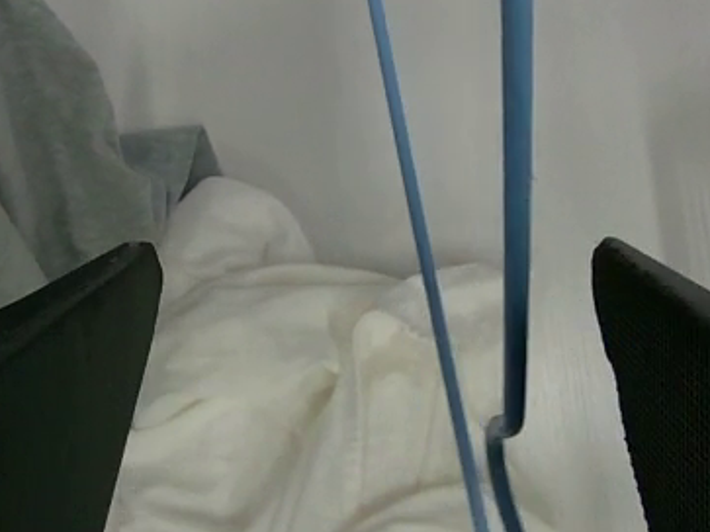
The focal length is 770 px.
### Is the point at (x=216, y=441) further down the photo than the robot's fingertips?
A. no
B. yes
B

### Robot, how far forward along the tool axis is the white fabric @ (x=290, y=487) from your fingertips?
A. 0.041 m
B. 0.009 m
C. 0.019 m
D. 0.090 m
A

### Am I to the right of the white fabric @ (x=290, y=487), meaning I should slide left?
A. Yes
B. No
A

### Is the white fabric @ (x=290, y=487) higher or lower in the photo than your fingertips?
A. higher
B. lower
B

